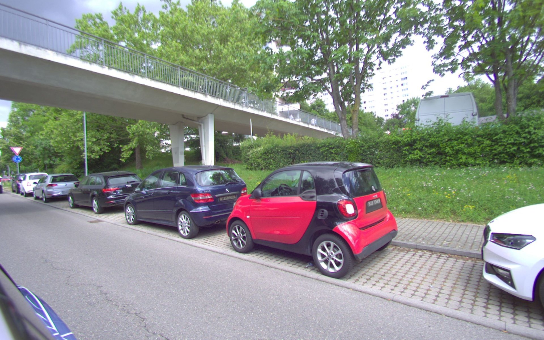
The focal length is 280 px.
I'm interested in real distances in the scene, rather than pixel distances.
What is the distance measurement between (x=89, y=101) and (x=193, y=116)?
566 centimetres

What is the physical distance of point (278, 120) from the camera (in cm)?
2366

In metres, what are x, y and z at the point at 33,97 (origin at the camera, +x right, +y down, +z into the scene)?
(-10.74, -3.22, 12.99)

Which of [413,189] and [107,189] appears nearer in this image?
[413,189]

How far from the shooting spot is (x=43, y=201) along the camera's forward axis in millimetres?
14875

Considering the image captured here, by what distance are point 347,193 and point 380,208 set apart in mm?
670

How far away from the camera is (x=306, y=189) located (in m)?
4.10

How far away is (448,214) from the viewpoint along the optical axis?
637 cm

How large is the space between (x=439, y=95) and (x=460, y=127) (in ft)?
7.05

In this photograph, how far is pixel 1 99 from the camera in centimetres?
1257

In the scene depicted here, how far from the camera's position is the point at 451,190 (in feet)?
23.0

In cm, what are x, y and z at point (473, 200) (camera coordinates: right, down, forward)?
(472, 70, 650)

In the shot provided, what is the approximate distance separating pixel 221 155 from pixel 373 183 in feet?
108

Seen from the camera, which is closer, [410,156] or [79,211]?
[410,156]

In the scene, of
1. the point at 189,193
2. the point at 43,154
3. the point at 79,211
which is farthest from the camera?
the point at 43,154

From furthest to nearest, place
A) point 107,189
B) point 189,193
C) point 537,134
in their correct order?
point 107,189, point 537,134, point 189,193

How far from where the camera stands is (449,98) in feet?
33.3

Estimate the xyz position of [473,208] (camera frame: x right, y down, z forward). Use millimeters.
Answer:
(4543, 849, 6234)

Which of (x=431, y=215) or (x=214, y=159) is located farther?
(x=214, y=159)

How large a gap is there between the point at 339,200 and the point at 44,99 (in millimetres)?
15421

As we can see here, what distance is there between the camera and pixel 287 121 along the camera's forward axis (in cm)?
2474

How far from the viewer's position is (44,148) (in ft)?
118

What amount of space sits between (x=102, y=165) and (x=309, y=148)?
30.1m
